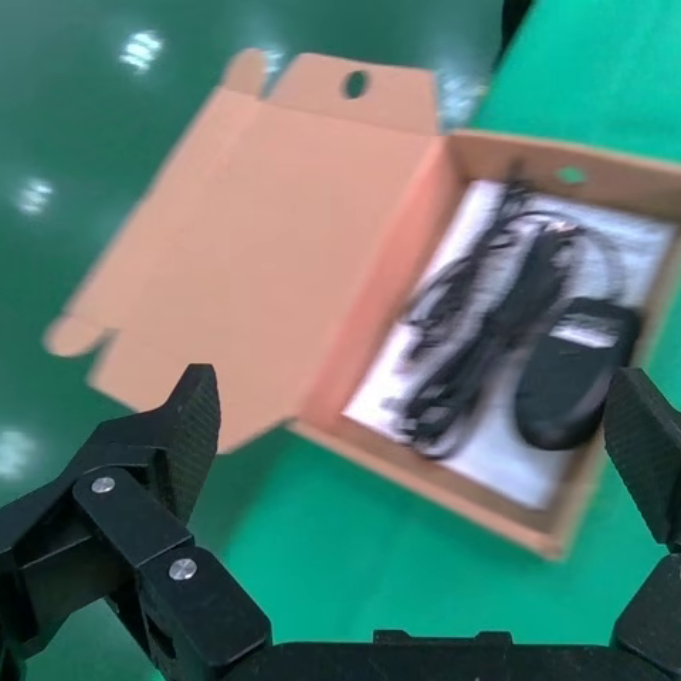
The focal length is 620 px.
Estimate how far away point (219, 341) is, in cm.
43.2
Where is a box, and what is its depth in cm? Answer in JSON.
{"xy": [254, 275], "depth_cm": 44.5}
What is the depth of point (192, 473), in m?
0.14
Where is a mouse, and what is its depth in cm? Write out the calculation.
Location: (583, 348)
Endpoints: (536, 446), (605, 301)
Size in pixels = sqrt((605 - 536)**2 + (446 - 301)**2) = 161 px
Actual size ~ 9.8 cm
Distance from the camera = focal length * actual size / size in pixels = 620 * 9.8 / 161 = 37.7 cm
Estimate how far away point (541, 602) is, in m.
0.34
